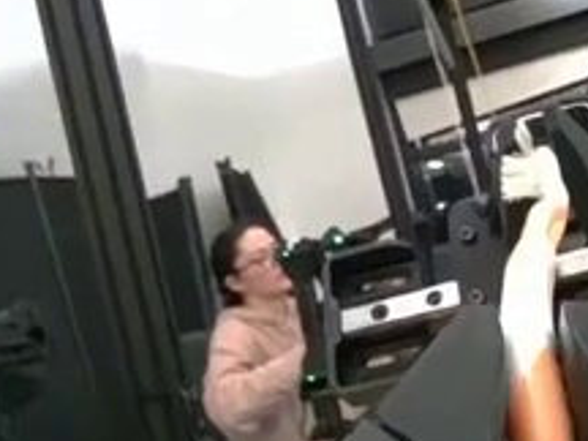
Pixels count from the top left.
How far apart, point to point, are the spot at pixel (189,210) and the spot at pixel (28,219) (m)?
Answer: 0.93 m
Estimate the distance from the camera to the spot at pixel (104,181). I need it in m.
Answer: 0.63 m
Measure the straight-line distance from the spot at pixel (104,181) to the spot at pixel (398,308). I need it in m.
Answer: 0.37 m
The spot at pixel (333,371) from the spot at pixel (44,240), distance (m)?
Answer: 3.11 m
